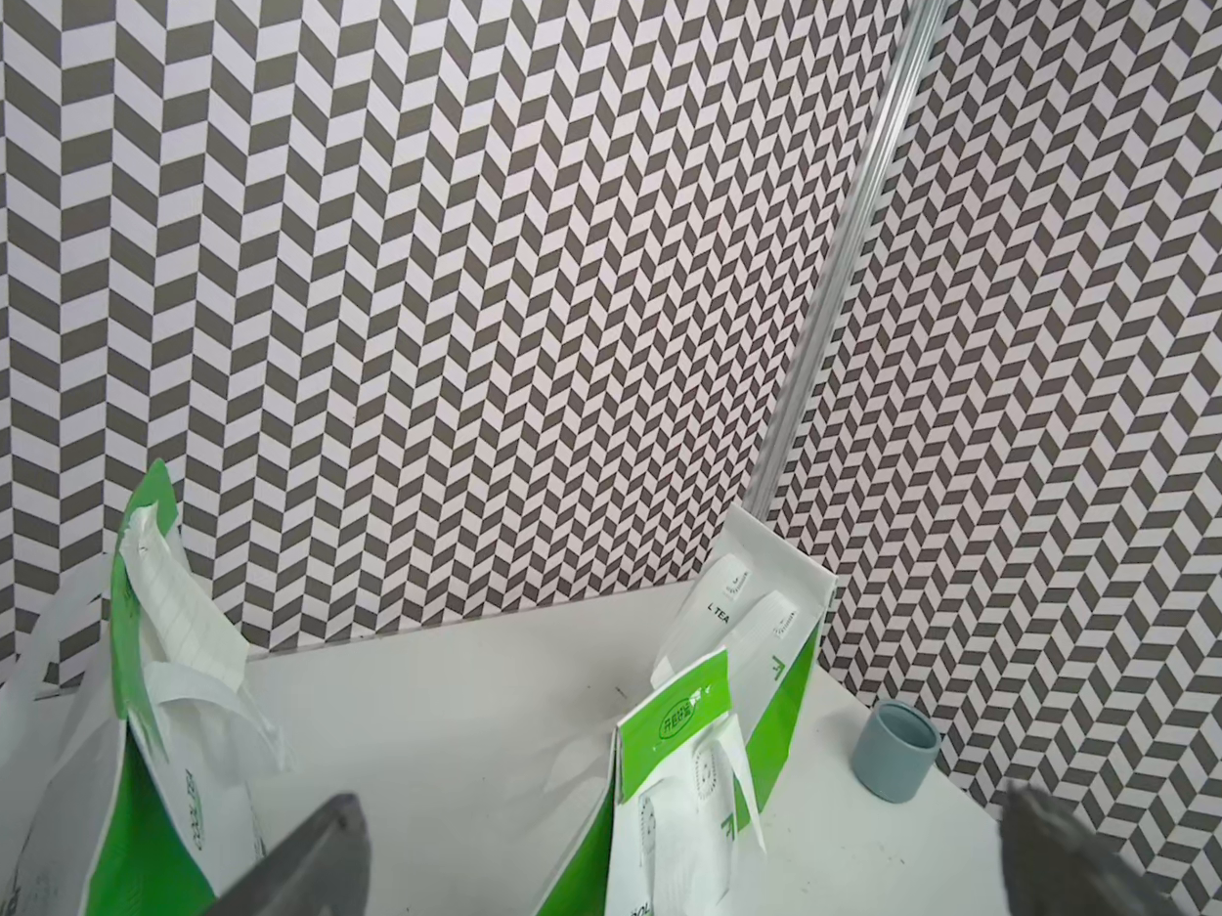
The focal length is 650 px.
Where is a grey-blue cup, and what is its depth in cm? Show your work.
Pixel: (898, 744)
Opposite edges: (874, 794), (916, 709)
Size in pixels = sqrt((916 - 874)^2 + (794 - 709)^2) = 95 px
Actual size: about 10.0 cm
Distance from the camera = focal length * actual size / size in pixels = 650 * 10.0 / 95 = 68.4 cm
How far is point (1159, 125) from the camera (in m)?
0.664
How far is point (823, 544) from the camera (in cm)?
95.9
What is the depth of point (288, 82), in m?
0.478
